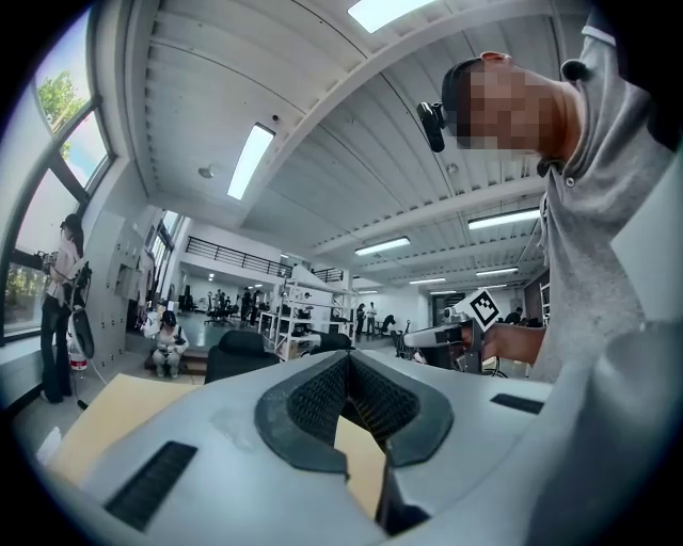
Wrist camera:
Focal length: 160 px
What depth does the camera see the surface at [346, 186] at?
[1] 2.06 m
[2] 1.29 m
1

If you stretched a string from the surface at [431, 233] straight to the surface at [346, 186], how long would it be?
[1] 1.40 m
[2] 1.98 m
2

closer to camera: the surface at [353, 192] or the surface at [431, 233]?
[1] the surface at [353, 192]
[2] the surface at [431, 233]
1

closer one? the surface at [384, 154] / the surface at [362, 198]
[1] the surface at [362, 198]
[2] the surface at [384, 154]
2

